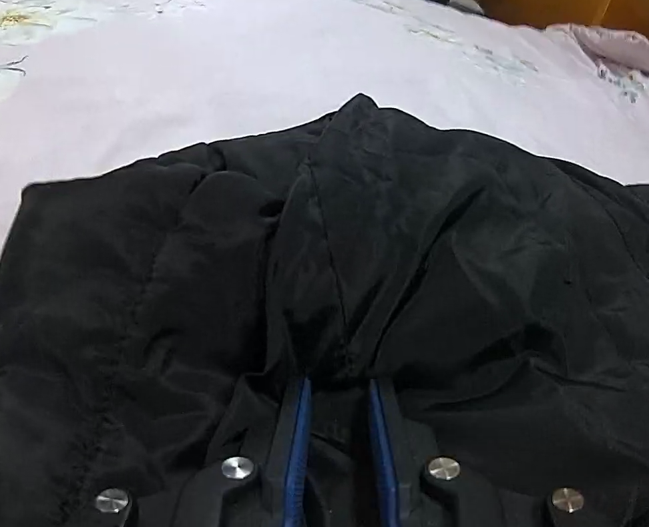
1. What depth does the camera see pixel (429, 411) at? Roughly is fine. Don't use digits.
eleven centimetres
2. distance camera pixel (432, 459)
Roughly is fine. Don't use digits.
seven centimetres
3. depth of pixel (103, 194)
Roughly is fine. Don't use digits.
thirteen centimetres
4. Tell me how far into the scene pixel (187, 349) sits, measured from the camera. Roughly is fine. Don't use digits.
eleven centimetres
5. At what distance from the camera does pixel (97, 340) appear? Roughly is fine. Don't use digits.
ten centimetres
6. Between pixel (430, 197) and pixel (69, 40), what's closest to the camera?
pixel (430, 197)
